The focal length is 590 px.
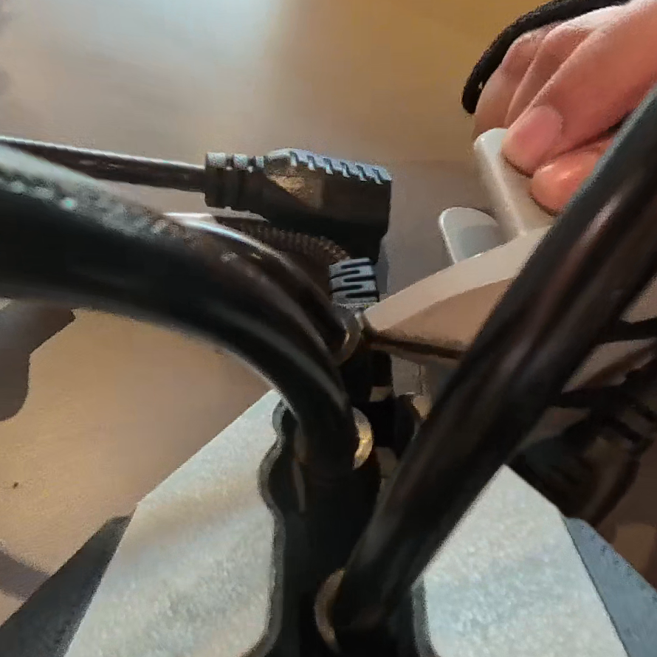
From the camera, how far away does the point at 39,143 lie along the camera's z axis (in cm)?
22.7

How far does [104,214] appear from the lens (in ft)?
0.157

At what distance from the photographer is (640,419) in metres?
0.158

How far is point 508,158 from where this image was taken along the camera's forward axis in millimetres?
156

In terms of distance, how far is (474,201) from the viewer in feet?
0.889

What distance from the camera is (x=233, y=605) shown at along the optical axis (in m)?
0.073

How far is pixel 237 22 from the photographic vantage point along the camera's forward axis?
29.6 centimetres

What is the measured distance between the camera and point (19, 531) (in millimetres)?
156

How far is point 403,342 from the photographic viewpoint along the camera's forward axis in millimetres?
125
